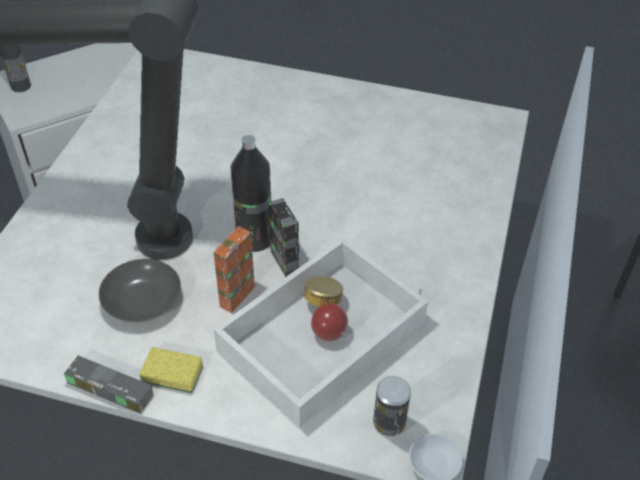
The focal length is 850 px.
how far the bowl at pixel (139,290) from the can at pixel (323,291)
Give it in feet. -> Straight line: 1.4 ft.
So is the bottle at pixel (252,192) further from the camera than 3 ft, would you say? -> yes
What's the range from the camera to point (615,141) in feet? -> 11.7 ft or so.
What depth would a depth sensor at the camera report for the can at pixel (323,291) in feet? -> 6.0 ft, roughly.
camera distance: point (632,69) less than the bowl at pixel (139,290)? -> no
